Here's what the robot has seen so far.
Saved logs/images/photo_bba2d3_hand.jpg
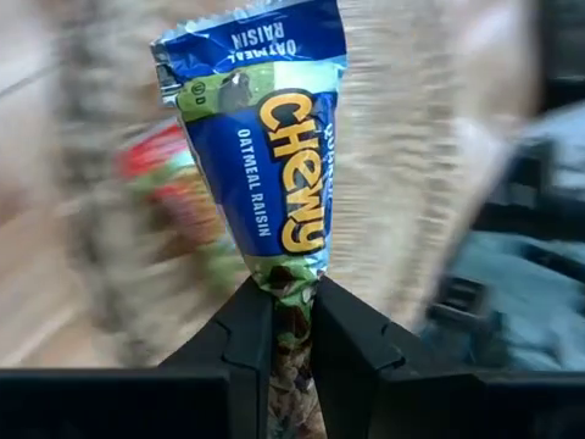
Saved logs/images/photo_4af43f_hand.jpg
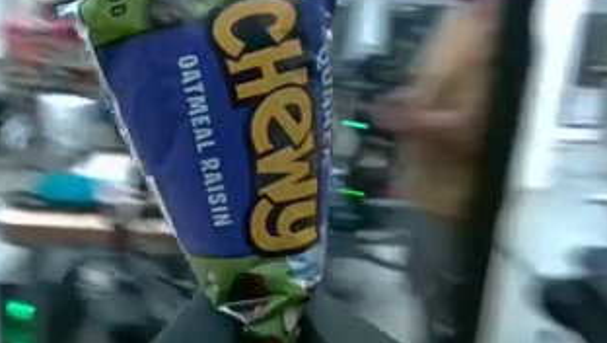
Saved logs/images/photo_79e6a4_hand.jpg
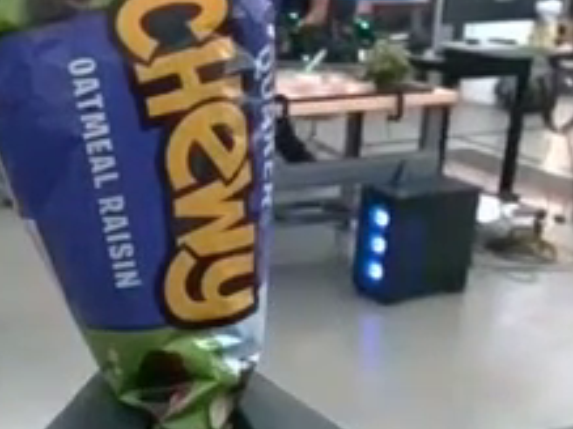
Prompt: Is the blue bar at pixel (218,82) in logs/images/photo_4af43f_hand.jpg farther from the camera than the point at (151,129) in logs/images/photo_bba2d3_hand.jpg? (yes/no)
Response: No.

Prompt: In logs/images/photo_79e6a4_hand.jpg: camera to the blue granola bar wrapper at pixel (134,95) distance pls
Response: Around 7.5 cm.

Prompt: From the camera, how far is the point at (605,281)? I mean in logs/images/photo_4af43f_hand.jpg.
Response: Around 97.1 cm.

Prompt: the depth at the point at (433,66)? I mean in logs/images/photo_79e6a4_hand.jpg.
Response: Around 384.1 cm.

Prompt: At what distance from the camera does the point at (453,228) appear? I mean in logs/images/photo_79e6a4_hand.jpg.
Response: Around 352.8 cm.

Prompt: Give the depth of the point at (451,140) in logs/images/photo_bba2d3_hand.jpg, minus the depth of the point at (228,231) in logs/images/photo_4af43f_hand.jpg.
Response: 33.4 cm.

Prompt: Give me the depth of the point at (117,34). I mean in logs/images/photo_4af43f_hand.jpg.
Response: Around 7.5 cm.

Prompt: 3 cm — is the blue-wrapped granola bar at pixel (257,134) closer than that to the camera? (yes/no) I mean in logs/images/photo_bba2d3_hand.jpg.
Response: No.

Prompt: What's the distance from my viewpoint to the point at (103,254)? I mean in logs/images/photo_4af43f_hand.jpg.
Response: Around 189.0 cm.

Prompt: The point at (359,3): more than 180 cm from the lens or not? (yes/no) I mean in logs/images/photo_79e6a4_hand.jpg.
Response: Yes.

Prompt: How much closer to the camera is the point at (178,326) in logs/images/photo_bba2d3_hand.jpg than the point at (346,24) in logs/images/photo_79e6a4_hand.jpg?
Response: 366.3 cm.

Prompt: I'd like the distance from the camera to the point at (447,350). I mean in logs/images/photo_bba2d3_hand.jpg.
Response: Around 38.3 cm.

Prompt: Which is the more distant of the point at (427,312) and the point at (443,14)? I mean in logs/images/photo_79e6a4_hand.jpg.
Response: The point at (443,14).

